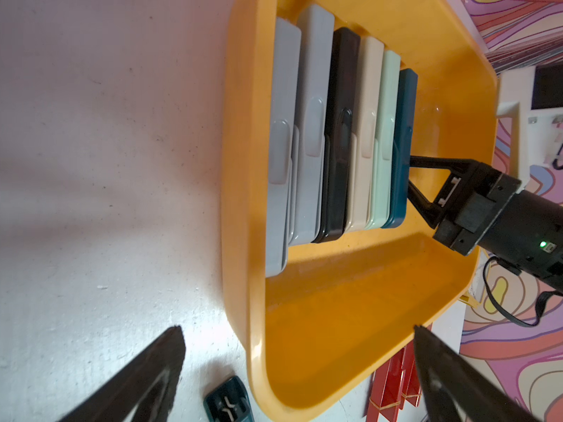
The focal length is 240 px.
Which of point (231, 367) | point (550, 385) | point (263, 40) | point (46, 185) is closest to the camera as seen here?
point (263, 40)

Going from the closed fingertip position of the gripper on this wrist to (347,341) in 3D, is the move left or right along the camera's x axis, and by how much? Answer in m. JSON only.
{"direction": "right", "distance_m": 0.047}

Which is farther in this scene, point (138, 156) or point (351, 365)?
point (351, 365)

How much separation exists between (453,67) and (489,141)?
0.115m

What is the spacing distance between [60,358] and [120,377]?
8.0 cm

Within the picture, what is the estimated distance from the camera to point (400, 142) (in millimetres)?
205

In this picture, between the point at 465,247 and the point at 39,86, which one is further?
the point at 465,247

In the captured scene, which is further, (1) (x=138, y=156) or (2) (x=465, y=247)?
(2) (x=465, y=247)

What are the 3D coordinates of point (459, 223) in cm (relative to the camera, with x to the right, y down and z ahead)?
(15.1, 1.0, 19.2)

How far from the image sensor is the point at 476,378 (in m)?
0.064

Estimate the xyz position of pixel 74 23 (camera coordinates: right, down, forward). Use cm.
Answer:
(-9.0, -7.6, 10.7)

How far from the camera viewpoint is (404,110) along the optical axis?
0.202 m

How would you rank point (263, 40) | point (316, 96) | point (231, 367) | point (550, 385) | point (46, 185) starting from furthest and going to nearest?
point (550, 385)
point (231, 367)
point (316, 96)
point (46, 185)
point (263, 40)

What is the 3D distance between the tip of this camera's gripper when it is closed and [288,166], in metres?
0.086

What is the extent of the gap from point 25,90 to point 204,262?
10.9 cm

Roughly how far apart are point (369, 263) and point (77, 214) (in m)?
0.252

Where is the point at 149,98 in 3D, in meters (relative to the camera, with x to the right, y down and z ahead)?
(-0.068, -0.055, 0.126)

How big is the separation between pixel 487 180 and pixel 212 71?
0.227 m

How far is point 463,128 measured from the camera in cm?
30.4

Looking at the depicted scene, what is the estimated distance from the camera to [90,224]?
12.0 centimetres

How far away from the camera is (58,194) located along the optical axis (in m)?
0.112

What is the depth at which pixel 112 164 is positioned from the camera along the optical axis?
121 millimetres

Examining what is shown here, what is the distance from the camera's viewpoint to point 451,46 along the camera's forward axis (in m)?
0.198

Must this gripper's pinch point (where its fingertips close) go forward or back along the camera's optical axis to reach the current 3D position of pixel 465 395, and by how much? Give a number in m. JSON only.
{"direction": "back", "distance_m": 0.032}

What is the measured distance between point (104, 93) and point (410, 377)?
18.14 inches

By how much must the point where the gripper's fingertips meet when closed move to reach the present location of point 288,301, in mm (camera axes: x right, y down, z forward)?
(1, 22, 104)

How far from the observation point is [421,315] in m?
0.215
